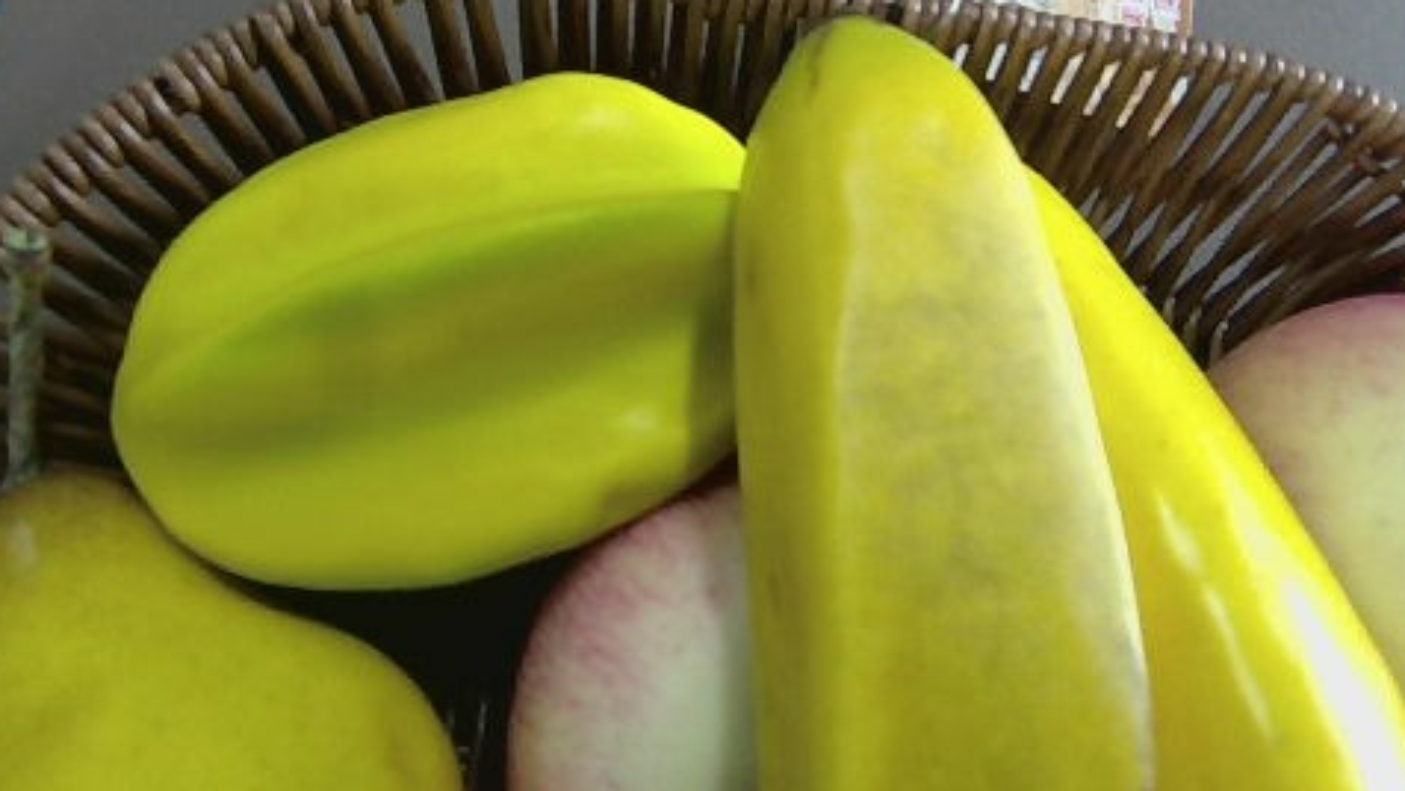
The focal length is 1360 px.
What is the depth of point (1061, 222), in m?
0.179
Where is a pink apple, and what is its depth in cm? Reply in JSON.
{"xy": [1394, 408], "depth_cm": 18.9}
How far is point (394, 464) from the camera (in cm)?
18.1
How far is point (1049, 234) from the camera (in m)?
0.174
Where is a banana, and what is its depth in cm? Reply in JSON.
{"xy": [954, 757], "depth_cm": 14.1}
